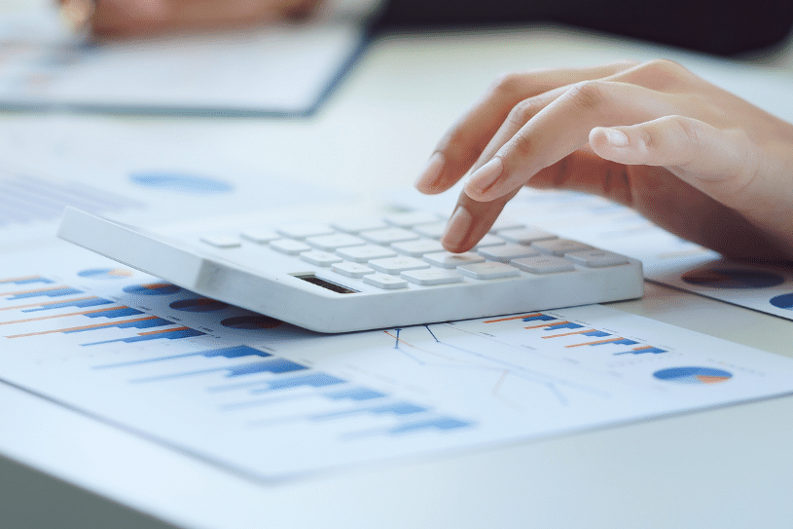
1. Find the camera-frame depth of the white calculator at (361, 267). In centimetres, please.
About 54.0 centimetres.
